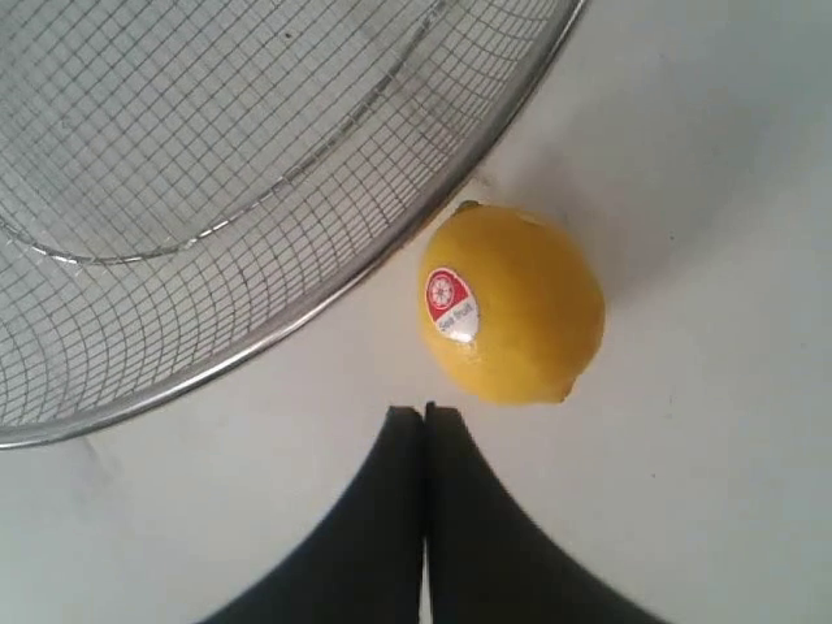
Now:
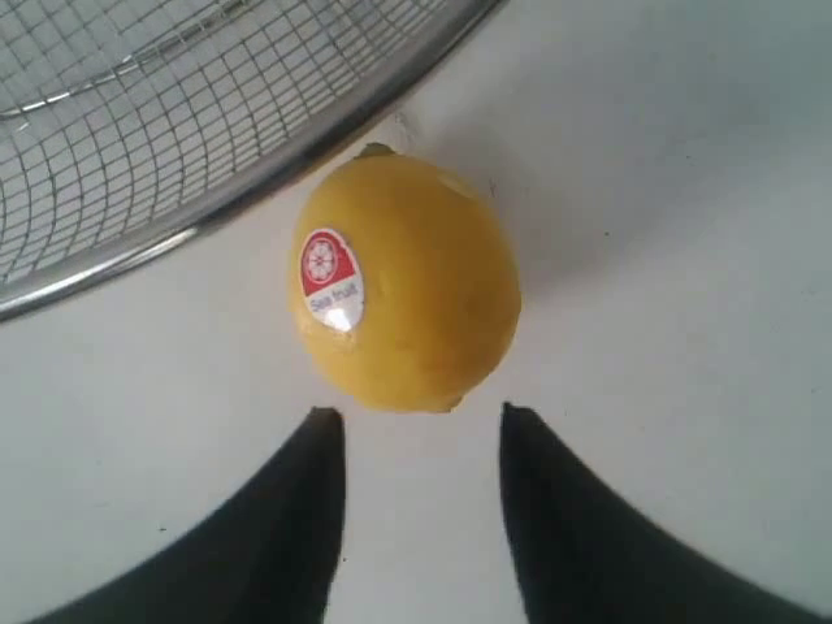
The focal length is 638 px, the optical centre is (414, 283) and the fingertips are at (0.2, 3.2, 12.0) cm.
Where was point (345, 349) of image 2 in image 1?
[469, 355]
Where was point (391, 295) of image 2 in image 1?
[498, 307]
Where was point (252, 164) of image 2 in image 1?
[385, 229]
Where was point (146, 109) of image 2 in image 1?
[298, 211]
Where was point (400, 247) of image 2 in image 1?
[498, 270]
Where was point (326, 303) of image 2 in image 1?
[451, 322]
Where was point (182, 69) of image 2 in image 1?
[319, 178]
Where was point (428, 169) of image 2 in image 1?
[510, 212]
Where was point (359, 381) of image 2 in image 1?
[482, 379]
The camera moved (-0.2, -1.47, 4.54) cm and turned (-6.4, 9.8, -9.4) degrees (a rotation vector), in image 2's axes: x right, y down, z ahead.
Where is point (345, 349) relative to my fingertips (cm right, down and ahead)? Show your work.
Same point in image 1: (469, 355)
Lens distortion: small
Without the rotation = (469, 355) rotated by (6.4, -9.8, 9.4) degrees = (353, 283)
Disparity in y = 283 - 349 = -66 px
Pixels from centre = 283 - 283 = 0 px
Depth = (focal length * move down - pixels from centre * move ahead) / disparity = (638 * (-1.47) - 0 * 4.54) / (-66) = (-937.86 - 0) / (-66) = -937.86 / (-66) = 14.2 cm
Right of the camera = (x - centre x) * depth / focal length = (345 - 414) * 14.2 / 638 = -1.5 cm
Down from the camera = (y - centre y) * depth / focal length = (349 - 283) * 14.2 / 638 = 1.5 cm
From the fingertips = (right, down, depth) - fingertips = (-1.5, 1.5, 14.2) - (0.2, 3.2, 12.0) = (-1.7, -1.7, 2.2) cm
Would closing now pinch that exact spot? no
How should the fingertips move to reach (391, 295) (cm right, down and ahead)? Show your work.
Same point in image 1: (498, 307)
Lens distortion: small
Without the rotation = (498, 307) rotated by (6.4, -9.8, 9.4) degrees = (390, 240)
Disparity in y = 240 - 295 = -55 px
Pixels from centre = 240 - 283 = -43 px
Depth = (focal length * move down - pixels from centre * move ahead) / disparity = (638 * (-1.47) - (-43) * 4.54) / (-55) = (-937.86 - (-195.22)) / (-55) = -742.64 / (-55) = 13.5 cm
Right of the camera = (x - centre x) * depth / focal length = (391 - 414) * 13.5 / 638 = -0.5 cm
Down from the camera = (y - centre y) * depth / focal length = (295 - 283) * 13.5 / 638 = 0.3 cm
From the fingertips = (right, down, depth) - fingertips = (-0.5, 0.3, 13.5) - (0.2, 3.2, 12.0) = (-0.7, -2.9, 1.5) cm
Would closing now pinch that exact spot? no
